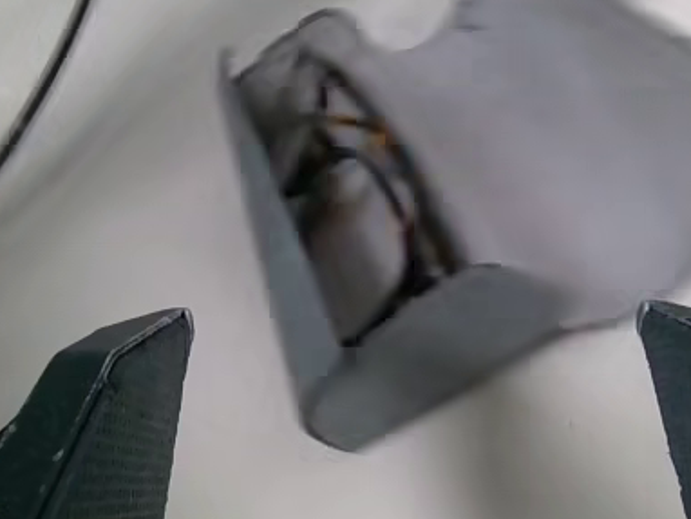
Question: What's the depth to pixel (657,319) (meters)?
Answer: Looks like 0.098 m.

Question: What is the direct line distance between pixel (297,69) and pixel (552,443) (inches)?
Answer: Best guess: 5.4 in.

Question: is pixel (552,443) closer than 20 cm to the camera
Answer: yes

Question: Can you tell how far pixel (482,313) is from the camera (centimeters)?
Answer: 14.9 cm or so.

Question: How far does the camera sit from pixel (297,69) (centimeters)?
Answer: Somewhere near 22.5 cm.

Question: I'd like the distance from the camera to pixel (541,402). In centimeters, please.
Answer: It's roughly 15.2 cm from the lens.

